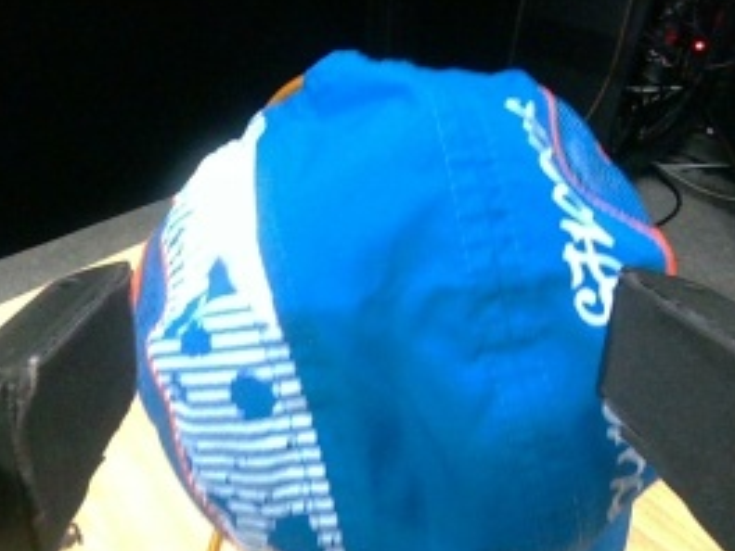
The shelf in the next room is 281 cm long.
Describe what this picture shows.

A bright blue cap with white lettering, a white striped pattern and reddish-orange trim sits between two dark gripper fingers on a light wooden surface.

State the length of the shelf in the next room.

The shelf in the next room is 281 cm long.

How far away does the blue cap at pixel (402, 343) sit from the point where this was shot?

About 12.9 centimetres.

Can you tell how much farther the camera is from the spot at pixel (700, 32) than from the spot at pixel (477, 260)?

About 157.1 centimetres.

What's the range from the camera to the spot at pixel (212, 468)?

About 13.9 centimetres.

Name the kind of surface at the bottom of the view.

It is a light-coloured wooden surface.

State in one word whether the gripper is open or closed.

Open

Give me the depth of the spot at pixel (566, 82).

About 134.8 centimetres.

